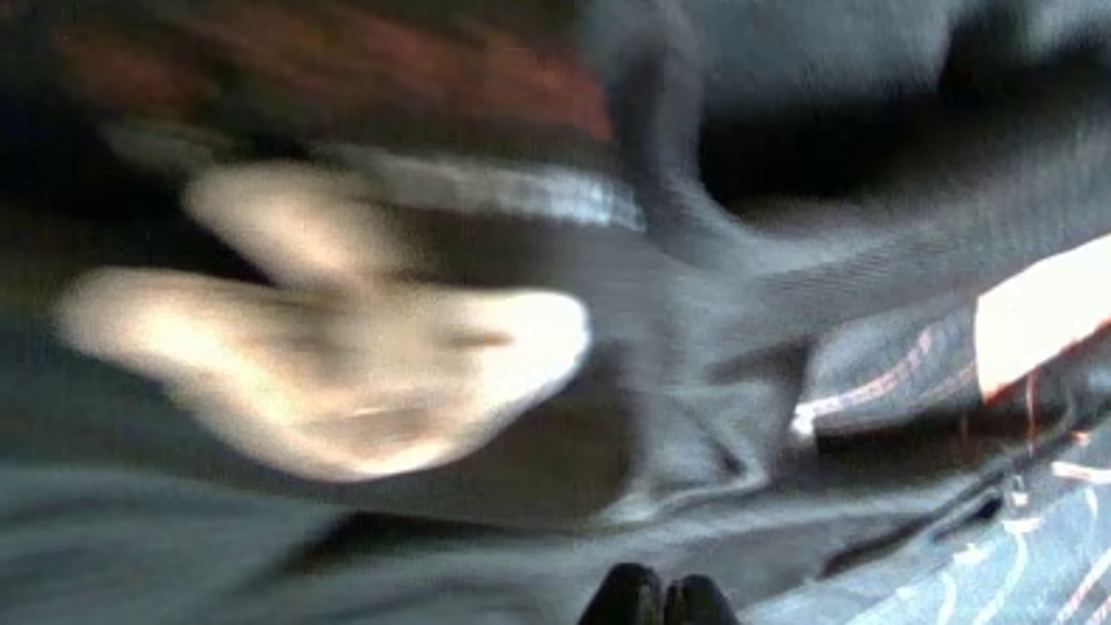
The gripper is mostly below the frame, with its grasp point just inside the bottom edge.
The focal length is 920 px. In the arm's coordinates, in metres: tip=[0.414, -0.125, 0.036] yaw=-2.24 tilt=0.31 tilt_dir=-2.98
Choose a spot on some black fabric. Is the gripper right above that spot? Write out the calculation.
Black fabric: pixel (980, 18)
Where the gripper would land: (592, 350)
Gap right in the picture ≈ 0.051 m
Gap up in the picture ≈ 0.043 m
Picture right, in the arm's axes = (cos(yaw), sin(yaw)) = (cos(-2.24), sin(-2.24)) = (-0.620, -0.784)
Picture up, in the arm's axes = (-sin(yaw), cos(yaw)) = (0.784, -0.620)
Move = gap right × picture right + gap up × picture up = 0.051 × (-0.620, -0.784) + 0.043 × (0.784, -0.620) = (0.002, -0.067) m
New position = tip + move = (0.414, -0.125) + (0.002, -0.067) = (0.416, -0.192) m
Length of the move = √(0.002² + (-0.067)²) = 0.067 m
Lined up (within 0.02 m)? 0.067 ≥ 0.02, so no
